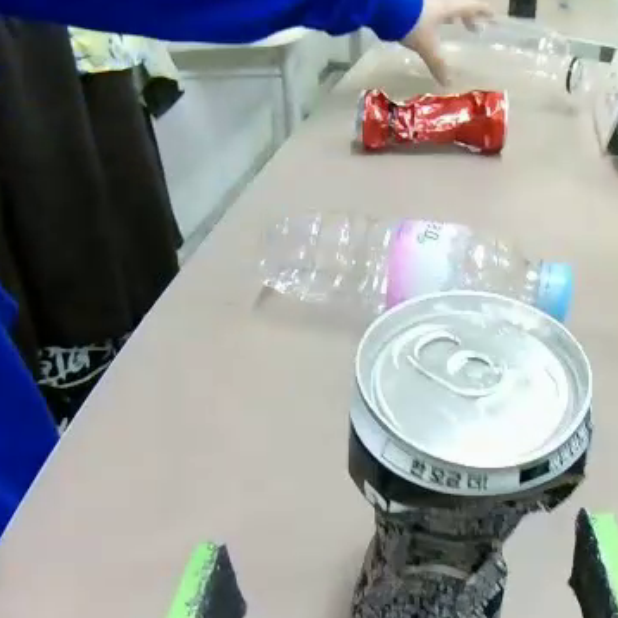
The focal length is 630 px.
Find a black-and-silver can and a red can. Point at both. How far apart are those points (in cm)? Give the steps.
Black-and-silver can: pixel (472, 404), depth ≈ 13.2 cm
Red can: pixel (472, 119), depth ≈ 48.0 cm
Offset in the image plane ≈ 22.6 cm
Depth offset = 48.0 - 13.2 = 34.8 cm
Total distance = sqrt(offset in the image plane^2 + depth offset^2) = sqrt(22.6^2 + 34.8^2) = 41.5 cm
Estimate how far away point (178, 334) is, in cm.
34.0
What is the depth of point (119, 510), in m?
0.26
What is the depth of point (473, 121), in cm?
48.0
